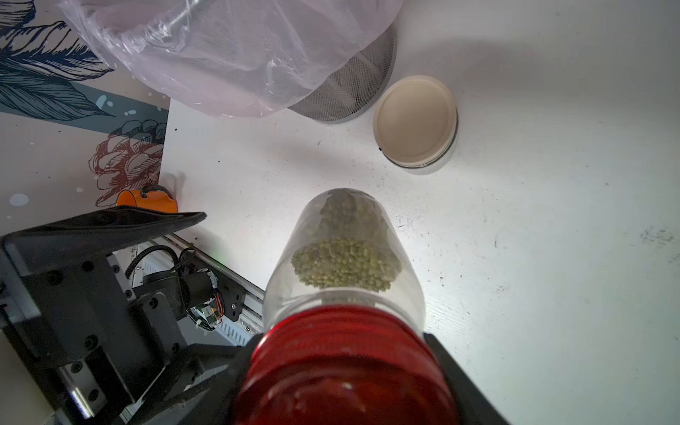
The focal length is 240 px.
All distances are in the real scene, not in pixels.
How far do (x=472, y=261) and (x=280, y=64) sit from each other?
0.311 metres

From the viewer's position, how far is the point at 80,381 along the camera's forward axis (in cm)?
14.0

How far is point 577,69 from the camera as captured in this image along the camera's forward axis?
269 mm

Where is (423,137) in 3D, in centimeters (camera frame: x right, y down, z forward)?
(7.9, -6.6, 23.1)

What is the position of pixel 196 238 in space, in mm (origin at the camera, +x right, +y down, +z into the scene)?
(-335, 62, 552)

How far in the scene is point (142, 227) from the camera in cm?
13.7

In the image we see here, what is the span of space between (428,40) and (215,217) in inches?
19.63

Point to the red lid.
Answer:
(342, 368)

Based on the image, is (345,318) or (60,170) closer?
(345,318)

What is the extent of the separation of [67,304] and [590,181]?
464 mm

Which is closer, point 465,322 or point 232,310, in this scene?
point 465,322

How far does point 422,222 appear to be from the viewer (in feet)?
1.129

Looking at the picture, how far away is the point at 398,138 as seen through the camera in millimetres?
241

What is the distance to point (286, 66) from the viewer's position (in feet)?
0.646

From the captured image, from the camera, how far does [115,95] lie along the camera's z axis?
21.16 inches

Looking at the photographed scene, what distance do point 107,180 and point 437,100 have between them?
2.423ft

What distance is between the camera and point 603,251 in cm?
26.5

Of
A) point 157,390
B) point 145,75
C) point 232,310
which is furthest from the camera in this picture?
point 232,310
